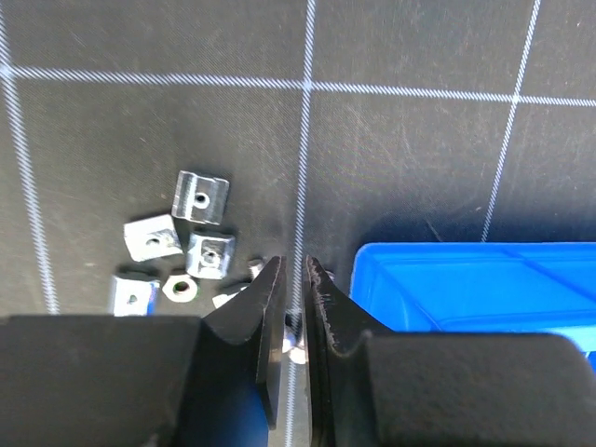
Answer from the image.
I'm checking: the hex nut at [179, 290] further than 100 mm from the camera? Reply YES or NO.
YES.
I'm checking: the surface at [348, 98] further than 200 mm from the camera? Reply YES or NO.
NO.
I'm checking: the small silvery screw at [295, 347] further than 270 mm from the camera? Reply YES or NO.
NO.
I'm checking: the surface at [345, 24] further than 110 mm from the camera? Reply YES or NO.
YES.
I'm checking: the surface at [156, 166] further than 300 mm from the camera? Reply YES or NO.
NO.
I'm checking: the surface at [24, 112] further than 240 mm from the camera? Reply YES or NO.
NO.
